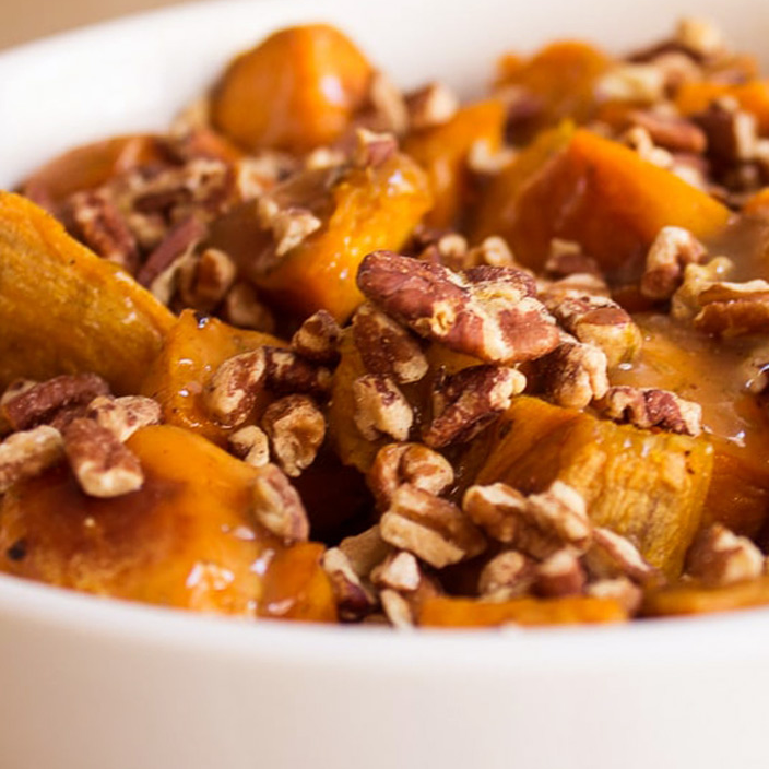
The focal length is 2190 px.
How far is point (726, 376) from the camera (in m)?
0.262
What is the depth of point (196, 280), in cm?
29.3
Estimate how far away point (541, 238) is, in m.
0.302
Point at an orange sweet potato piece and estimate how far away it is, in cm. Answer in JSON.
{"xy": [592, 200], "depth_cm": 29.6}
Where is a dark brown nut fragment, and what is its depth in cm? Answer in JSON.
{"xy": [463, 305], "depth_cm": 25.2}
